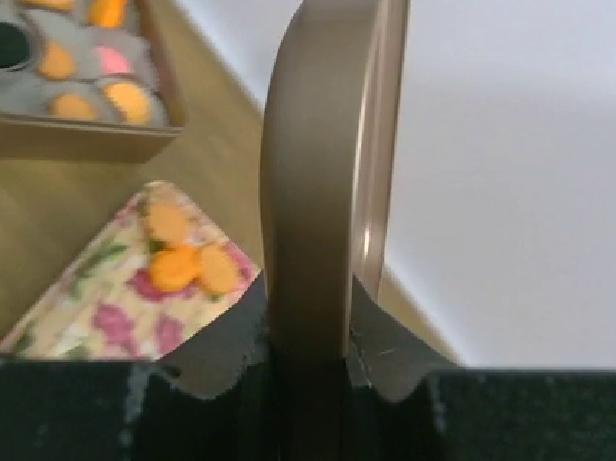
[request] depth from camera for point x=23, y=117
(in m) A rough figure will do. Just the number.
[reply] 0.38
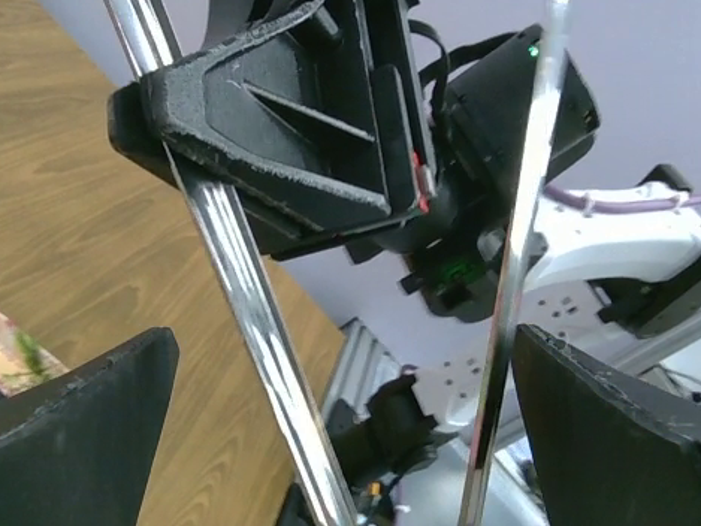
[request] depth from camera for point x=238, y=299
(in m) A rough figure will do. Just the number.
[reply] 0.14
